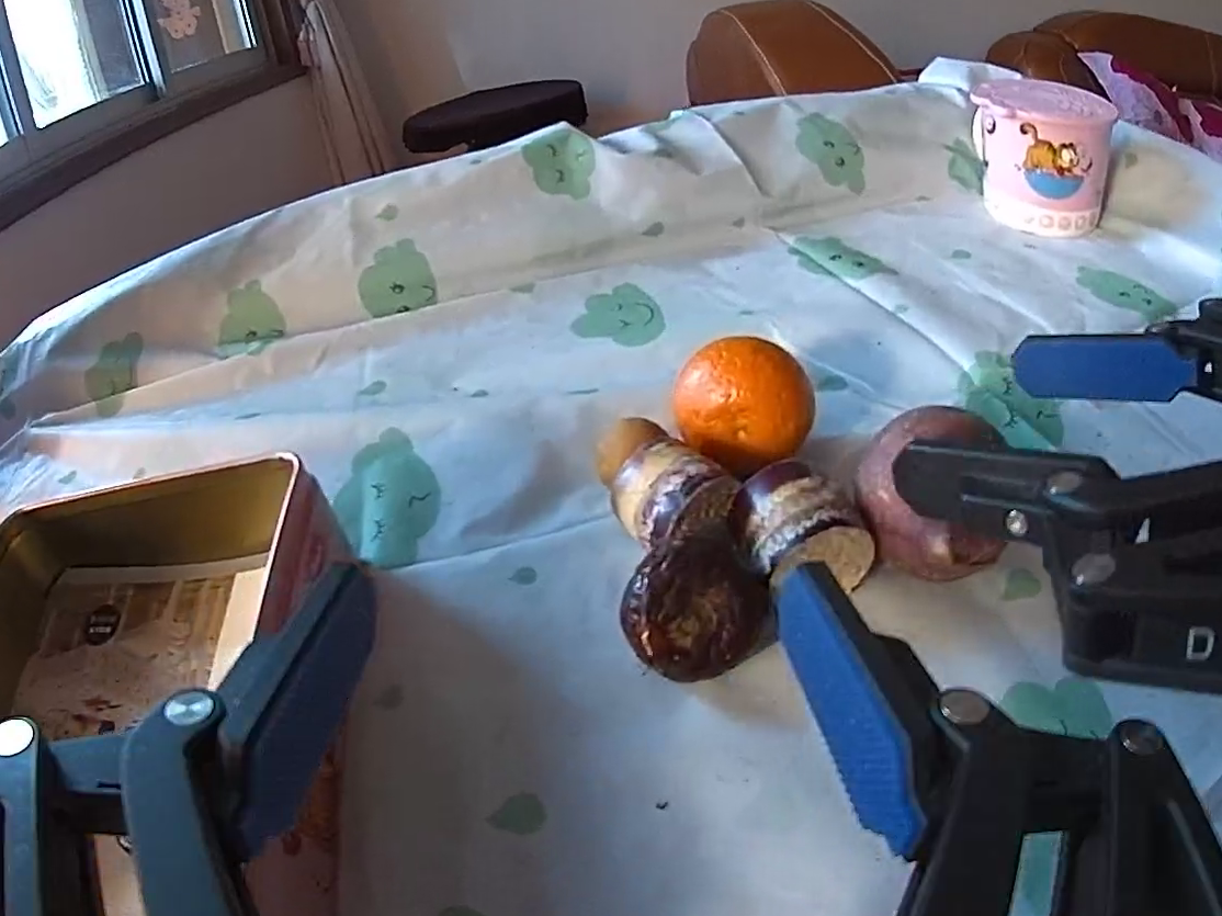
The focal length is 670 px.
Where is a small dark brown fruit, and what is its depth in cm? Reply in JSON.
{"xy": [694, 609], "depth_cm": 15.4}
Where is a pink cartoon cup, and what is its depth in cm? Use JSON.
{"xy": [1042, 139], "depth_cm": 29.9}
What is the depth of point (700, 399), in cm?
20.7
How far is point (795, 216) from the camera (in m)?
0.381
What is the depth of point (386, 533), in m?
0.223
